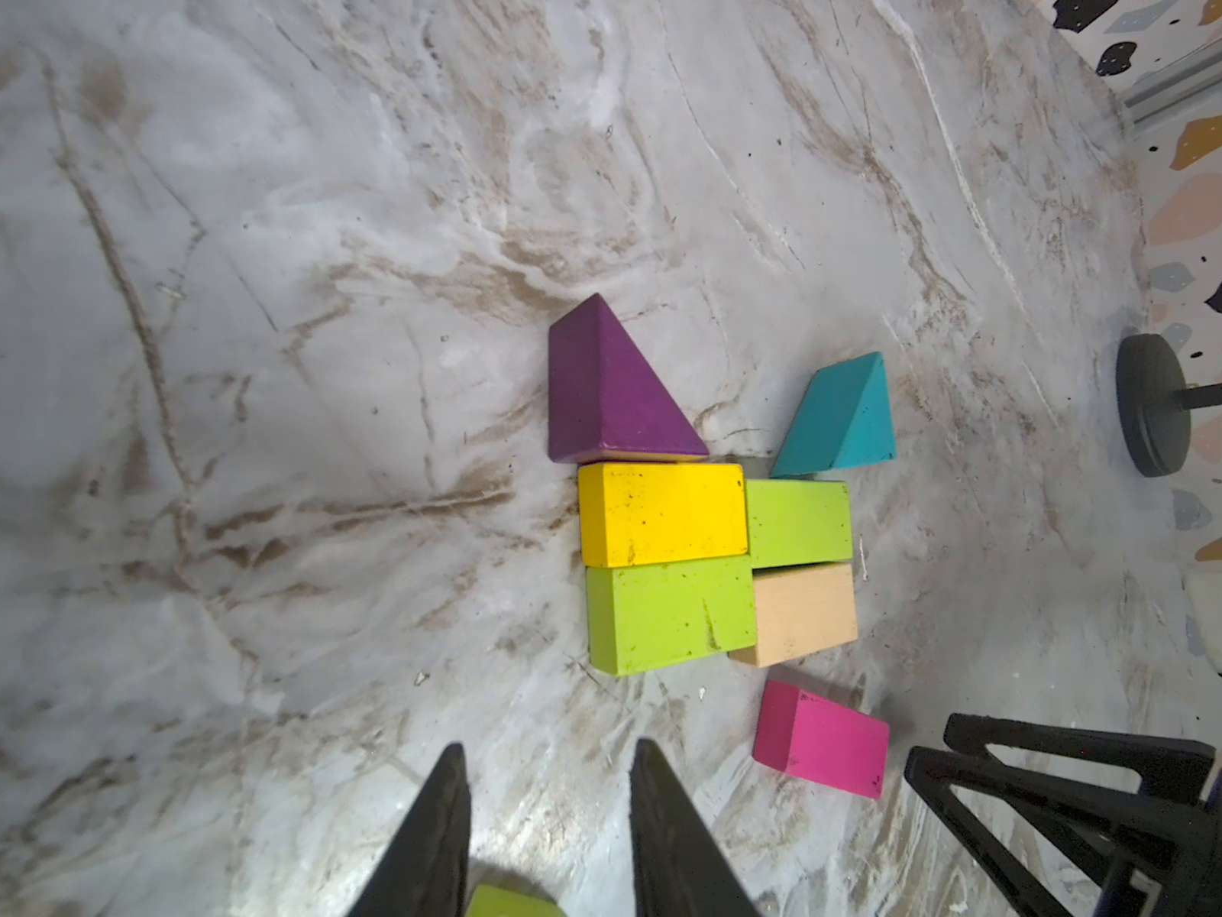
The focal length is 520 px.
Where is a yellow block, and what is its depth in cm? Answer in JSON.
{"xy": [662, 511], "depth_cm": 16.4}
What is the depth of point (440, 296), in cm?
15.0
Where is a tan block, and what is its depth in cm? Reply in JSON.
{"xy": [803, 611], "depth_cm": 19.3}
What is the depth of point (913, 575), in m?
0.256
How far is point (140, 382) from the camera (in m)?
0.115
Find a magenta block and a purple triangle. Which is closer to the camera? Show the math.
Magenta block: pixel (820, 739), depth: about 19.1 cm
Purple triangle: pixel (607, 398), depth: about 14.0 cm
Compare the depths: 14.0 < 19.1
Closer: purple triangle
